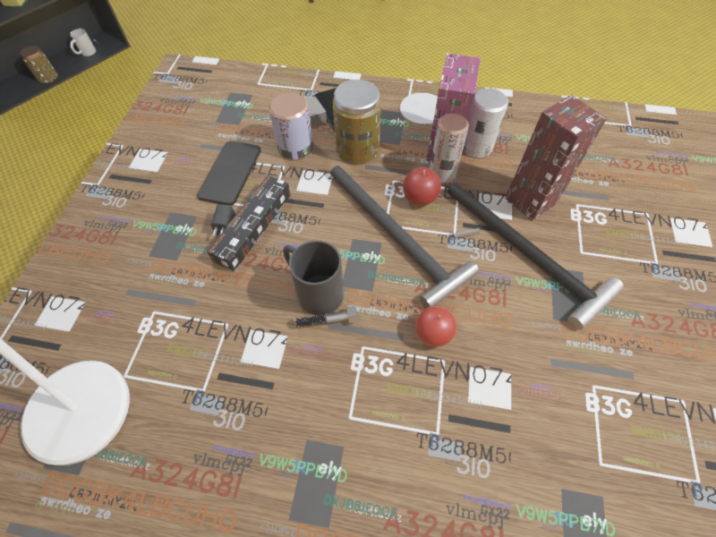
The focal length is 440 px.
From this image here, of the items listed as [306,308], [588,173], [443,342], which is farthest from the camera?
[588,173]

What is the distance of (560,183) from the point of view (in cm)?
75.8

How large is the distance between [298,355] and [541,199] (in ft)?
1.620

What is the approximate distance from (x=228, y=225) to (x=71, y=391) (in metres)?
0.347

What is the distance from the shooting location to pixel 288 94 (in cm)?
84.5

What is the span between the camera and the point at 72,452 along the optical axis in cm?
60.7

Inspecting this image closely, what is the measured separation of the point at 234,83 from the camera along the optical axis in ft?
3.392

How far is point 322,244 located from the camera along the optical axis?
0.679m

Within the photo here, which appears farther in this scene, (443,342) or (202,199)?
(202,199)

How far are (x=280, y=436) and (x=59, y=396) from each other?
30.7 cm

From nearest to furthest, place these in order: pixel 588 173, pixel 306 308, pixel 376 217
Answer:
pixel 306 308, pixel 376 217, pixel 588 173

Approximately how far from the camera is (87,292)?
755mm

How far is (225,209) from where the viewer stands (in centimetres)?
79.6

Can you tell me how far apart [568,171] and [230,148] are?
64.6 centimetres

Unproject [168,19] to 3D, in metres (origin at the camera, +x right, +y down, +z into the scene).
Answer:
(-0.973, -1.281, 2.274)

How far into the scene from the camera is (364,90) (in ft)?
2.642

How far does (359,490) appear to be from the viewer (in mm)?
596

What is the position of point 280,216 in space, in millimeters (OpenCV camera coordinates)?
(-146, -99, 834)

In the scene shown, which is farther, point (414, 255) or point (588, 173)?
point (588, 173)

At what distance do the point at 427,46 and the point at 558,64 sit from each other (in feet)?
2.008

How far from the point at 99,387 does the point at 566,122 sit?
79.8cm

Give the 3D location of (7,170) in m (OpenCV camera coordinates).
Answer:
(-1.383, -0.387, 1.746)
